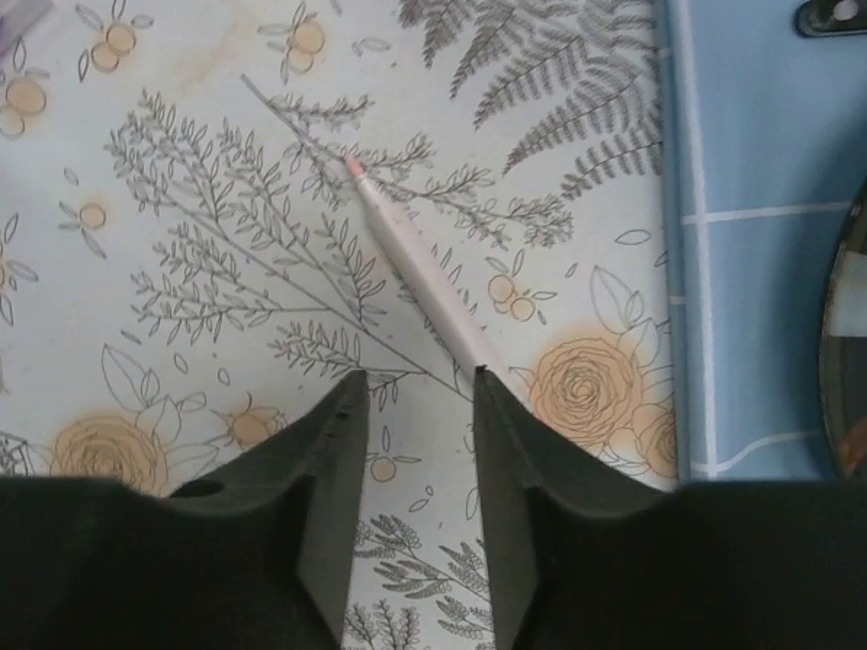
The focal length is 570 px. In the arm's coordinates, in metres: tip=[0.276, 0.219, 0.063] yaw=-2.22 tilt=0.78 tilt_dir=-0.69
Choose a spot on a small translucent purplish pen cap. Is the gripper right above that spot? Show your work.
Small translucent purplish pen cap: at (10, 5)
Spot straight below the gripper: (417, 349)
Gap right in the picture ~ -0.131 m
Gap up in the picture ~ 0.113 m
Picture right, in the arm's axes = (cos(yaw), sin(yaw)) = (cos(-2.22), sin(-2.22)) = (-0.605, -0.797)
Picture up, in the arm's axes = (-sin(yaw), cos(yaw)) = (0.797, -0.605)
Move = gap right * picture right + gap up * picture up = -0.131 * (-0.605, -0.797) + 0.113 * (0.797, -0.605) = (0.169, 0.036) m
Goal = tip + move = (0.276, 0.219) + (0.169, 0.036) = (0.445, 0.255) m
Length of the move = sqrt(0.169**2 + 0.036**2) = 0.173 m
Lined up (within 0.02 m)? 0.173 >= 0.02, so no
